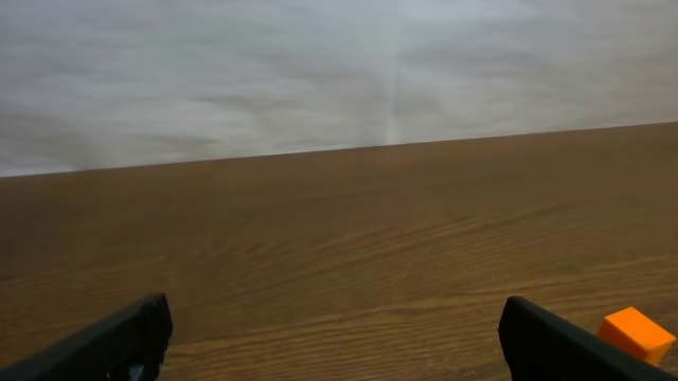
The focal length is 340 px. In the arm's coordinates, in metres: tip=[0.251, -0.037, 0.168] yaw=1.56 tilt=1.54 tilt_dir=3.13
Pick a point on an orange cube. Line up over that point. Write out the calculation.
Orange cube: at (636, 336)
Spot straight below the gripper: below the picture
Gap right in the picture ≈ 0.188 m
Gap up in the picture ≈ 0.091 m
Picture right, in the arm's axes = (cos(yaw), sin(yaw)) = (cos(1.56), sin(1.56)) = (0.011, 1.000)
Picture up, in the arm's axes = (-sin(yaw), cos(yaw)) = (-1.000, 0.011)
Move = gap right × picture right + gap up × picture up = 0.188 × (0.011, 1.000) + 0.091 × (-1.000, 0.011) = (-0.089, 0.189) m
Target = tip + move = (0.251, -0.037) + (-0.089, 0.189) = (0.162, 0.152) m
Length of the move = √((-0.089)² + 0.189²) = 0.209 m
Lined up before the move (within 0.02 m)? 0.209 ≥ 0.02, so no
